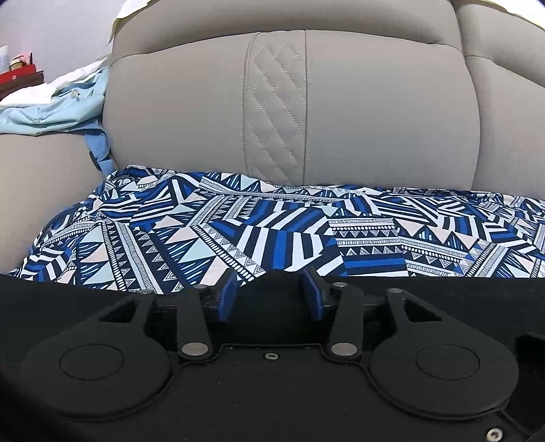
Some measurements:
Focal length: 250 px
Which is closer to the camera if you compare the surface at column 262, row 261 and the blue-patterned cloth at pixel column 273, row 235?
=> The surface at column 262, row 261.
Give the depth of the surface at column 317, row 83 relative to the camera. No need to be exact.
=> ~30 cm.
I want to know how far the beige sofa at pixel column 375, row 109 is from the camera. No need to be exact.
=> ~30 cm.
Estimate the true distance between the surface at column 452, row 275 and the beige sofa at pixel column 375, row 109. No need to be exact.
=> ~24 cm.
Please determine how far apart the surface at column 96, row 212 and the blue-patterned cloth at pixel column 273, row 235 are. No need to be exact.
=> ~25 cm.
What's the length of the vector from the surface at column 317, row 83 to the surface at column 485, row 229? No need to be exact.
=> ~27 cm.
